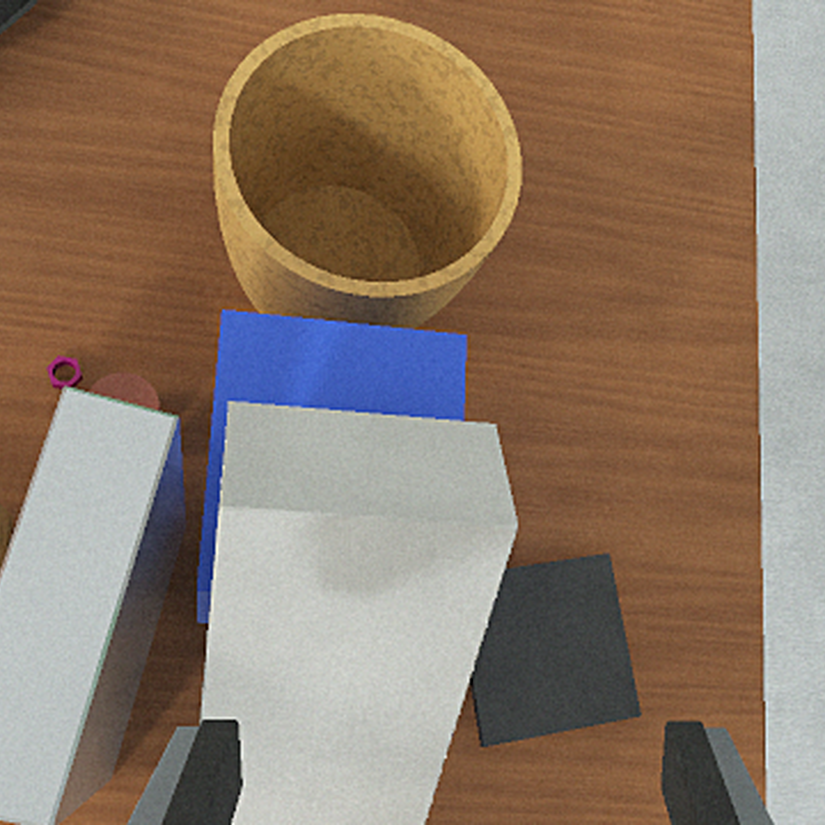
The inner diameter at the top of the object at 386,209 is 3.1 inches.
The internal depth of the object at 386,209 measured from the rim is 3.3 inches.
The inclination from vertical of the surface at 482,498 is 53 degrees.
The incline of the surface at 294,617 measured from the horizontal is 53 degrees.
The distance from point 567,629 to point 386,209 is 6.3 inches.
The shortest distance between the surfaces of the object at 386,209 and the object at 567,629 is 3.2 inches.
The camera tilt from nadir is 18 degrees.
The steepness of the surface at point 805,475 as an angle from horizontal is 0 degrees.
